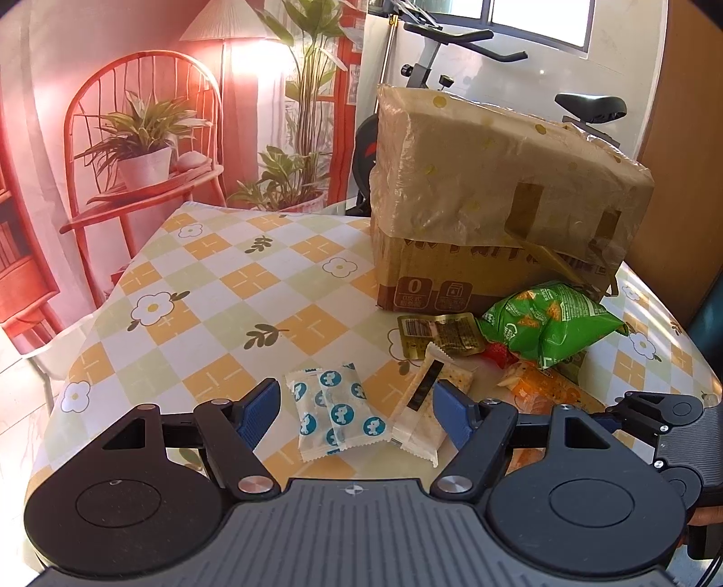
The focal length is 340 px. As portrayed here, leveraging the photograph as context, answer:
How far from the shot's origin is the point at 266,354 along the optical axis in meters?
0.31

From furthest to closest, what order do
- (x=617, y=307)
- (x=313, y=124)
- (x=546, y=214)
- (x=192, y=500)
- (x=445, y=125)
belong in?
(x=313, y=124), (x=617, y=307), (x=546, y=214), (x=445, y=125), (x=192, y=500)

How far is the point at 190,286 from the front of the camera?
377mm

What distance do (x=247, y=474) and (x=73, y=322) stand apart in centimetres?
92.7

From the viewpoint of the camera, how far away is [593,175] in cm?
24.0

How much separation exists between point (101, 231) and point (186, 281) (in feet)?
1.61

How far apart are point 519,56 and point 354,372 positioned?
1312 millimetres

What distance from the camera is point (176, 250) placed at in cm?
43.1

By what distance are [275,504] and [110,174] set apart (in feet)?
2.69

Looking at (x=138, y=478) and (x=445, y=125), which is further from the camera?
(x=445, y=125)

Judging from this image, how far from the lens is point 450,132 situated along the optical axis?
0.777 feet

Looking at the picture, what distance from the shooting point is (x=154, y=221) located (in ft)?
2.38

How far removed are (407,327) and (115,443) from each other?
30.2cm

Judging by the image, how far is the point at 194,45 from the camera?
1.748 ft

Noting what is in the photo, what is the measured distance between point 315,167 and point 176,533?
111.8cm

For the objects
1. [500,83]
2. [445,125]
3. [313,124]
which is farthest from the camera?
[500,83]

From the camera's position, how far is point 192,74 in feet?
1.90

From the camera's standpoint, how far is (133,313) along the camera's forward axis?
1.095ft

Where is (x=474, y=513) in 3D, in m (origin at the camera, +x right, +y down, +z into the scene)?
(0.021, 0.036, 0.048)

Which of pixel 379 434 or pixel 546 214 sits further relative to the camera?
pixel 546 214

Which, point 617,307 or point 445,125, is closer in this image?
point 445,125

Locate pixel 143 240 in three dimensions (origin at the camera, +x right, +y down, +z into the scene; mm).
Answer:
(-539, -164, 731)

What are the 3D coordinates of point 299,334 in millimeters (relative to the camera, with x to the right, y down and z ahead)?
(-56, 29, 338)
